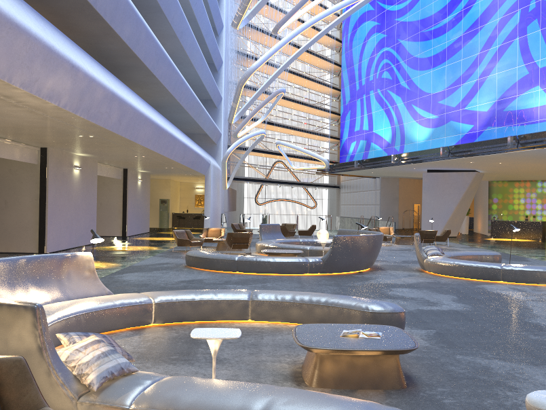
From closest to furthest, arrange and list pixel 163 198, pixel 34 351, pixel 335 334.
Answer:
pixel 34 351, pixel 335 334, pixel 163 198

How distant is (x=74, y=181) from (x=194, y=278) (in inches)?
412

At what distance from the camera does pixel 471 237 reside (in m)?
36.2

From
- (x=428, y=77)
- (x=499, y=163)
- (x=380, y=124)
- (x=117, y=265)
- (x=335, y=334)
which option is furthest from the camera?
(x=380, y=124)

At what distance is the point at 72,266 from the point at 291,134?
5214 centimetres

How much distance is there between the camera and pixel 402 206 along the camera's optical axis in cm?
5034

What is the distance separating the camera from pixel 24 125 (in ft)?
46.2

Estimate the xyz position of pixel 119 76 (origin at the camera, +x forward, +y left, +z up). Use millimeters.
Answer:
(23984, 6137, 5123)

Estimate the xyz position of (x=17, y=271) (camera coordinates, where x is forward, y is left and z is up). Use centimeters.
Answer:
(728, 308, -80)

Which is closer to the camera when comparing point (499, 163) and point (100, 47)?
point (100, 47)

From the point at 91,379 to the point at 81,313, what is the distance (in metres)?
3.32

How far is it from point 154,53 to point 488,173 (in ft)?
83.2

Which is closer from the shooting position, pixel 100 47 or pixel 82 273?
pixel 82 273

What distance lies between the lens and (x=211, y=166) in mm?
35740

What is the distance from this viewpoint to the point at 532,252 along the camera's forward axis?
24.6m

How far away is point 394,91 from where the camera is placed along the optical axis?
123 feet

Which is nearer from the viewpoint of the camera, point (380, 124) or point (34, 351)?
point (34, 351)

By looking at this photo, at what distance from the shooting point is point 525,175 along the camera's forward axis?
122 feet

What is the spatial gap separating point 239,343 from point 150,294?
167 centimetres

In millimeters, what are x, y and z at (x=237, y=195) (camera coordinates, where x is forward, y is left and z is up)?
(63445, 3720, 1037)

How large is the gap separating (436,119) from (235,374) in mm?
29202

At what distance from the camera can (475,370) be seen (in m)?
6.20

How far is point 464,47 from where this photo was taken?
1200 inches
